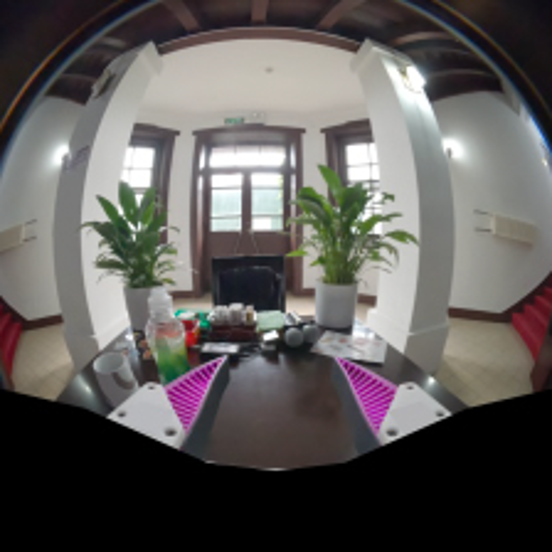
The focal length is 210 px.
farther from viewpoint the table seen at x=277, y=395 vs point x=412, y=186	point x=412, y=186
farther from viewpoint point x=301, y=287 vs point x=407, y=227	point x=301, y=287
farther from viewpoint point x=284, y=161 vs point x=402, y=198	point x=284, y=161
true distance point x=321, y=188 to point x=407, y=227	2.4 m
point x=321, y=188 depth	3.3 m
